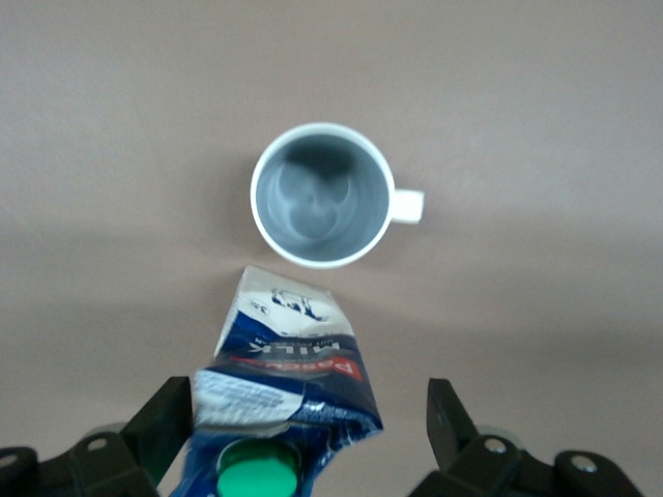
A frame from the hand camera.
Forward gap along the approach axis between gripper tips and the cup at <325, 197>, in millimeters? About 163 millimeters.
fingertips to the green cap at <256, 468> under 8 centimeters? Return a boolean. True
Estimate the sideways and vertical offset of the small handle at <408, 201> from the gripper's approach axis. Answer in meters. Go 0.056 meters to the right and 0.086 meters up.
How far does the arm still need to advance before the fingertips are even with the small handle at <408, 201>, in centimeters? Something like 9.1 centimeters.
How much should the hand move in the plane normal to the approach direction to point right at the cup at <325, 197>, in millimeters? In the gripper frame, pointing the fingers straight at the cup at <325, 197> calls for a shift of 3 millimeters to the right and 92 millimeters up.
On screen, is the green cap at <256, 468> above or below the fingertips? The green cap at <256, 468> appears below the fingertips in the shot.
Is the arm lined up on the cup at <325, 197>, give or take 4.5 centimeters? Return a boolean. False
